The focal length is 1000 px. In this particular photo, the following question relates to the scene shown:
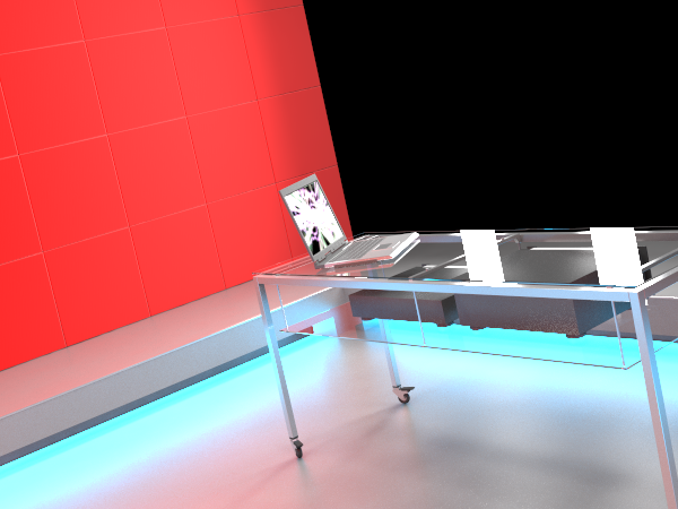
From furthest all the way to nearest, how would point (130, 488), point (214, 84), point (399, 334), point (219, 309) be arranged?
point (214, 84)
point (219, 309)
point (130, 488)
point (399, 334)

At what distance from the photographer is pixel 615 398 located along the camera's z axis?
3.58m

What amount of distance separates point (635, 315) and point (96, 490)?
7.27ft

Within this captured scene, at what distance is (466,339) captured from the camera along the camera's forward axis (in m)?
2.95

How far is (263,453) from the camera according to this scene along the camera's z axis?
3.76m

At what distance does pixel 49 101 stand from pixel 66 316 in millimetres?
1092

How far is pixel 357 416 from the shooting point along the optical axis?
3.93 metres

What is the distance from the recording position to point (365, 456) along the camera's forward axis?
353 cm

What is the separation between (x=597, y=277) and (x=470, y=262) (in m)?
0.52

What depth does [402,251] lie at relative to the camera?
334 centimetres

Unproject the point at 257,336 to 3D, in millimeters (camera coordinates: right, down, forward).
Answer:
(-396, 393, 4839)

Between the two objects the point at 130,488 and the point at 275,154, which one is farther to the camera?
the point at 275,154

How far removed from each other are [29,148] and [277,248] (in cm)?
161

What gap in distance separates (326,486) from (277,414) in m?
0.85

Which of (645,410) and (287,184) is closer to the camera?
(645,410)

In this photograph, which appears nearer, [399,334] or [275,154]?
[399,334]

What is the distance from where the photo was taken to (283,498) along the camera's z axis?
10.9 feet

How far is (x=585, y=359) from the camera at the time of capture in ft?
8.44

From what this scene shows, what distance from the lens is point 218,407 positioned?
441 cm

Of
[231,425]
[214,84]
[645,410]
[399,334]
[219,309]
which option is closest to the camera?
[399,334]

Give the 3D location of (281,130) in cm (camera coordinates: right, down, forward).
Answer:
(-34, -74, 592)

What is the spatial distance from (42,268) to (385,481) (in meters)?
2.44

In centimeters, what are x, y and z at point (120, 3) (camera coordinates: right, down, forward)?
(-116, -133, 523)
